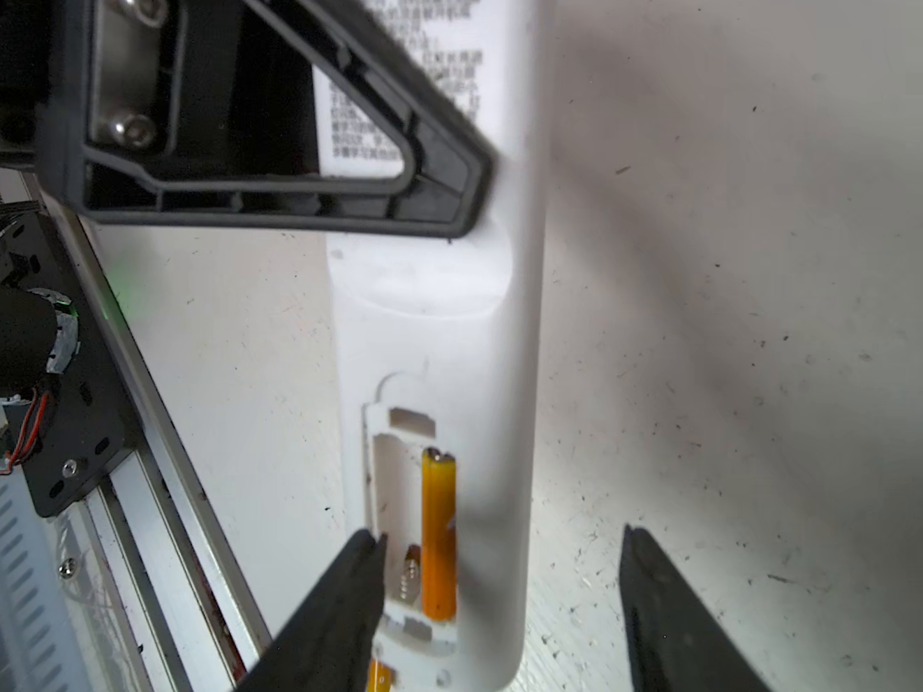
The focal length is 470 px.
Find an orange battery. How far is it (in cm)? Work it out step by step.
Position in the image: (436, 466)
Opposite edges: (438, 450), (438, 621)
Apparent size = 621 - 450 = 171 px
Real size ≈ 4.1 cm
Depth = focal length · real size / apparent size = 470 · 4.1 / 171 = 11.3 cm
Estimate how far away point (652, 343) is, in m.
0.229
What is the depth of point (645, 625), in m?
0.079
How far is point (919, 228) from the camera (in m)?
0.215
